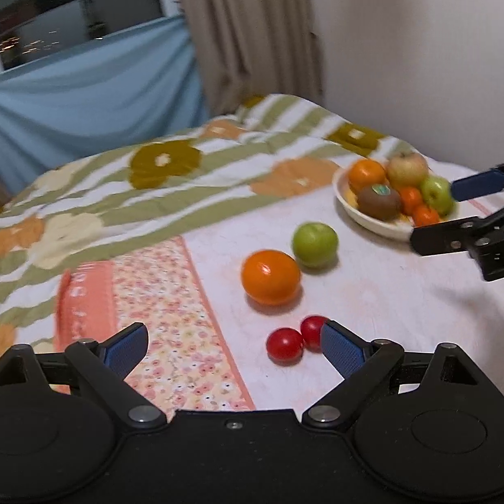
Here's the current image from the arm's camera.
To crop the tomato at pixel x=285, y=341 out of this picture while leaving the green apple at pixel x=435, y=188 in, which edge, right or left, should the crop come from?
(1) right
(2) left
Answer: 2
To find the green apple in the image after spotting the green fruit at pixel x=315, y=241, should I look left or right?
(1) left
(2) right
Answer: 2
